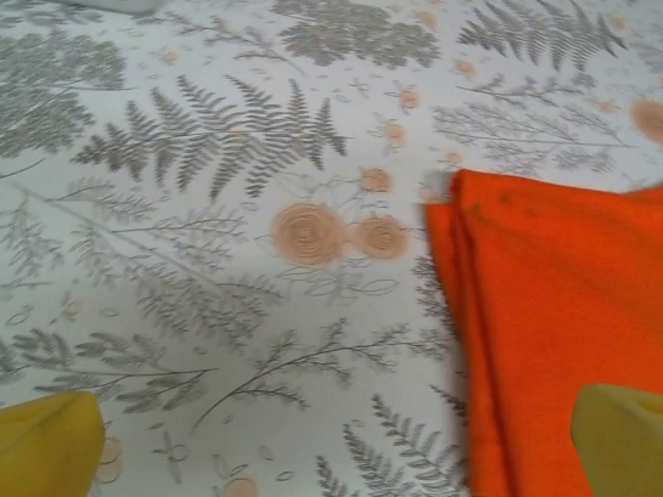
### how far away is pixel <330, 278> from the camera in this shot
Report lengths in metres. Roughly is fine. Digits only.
0.25

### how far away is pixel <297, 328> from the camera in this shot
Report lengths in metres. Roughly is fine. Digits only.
0.23

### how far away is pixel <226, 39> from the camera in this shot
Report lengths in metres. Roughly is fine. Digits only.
0.33

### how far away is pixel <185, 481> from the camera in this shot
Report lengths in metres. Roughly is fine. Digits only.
0.20

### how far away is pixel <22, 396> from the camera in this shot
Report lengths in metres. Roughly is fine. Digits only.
0.20

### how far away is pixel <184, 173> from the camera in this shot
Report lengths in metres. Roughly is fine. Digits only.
0.27

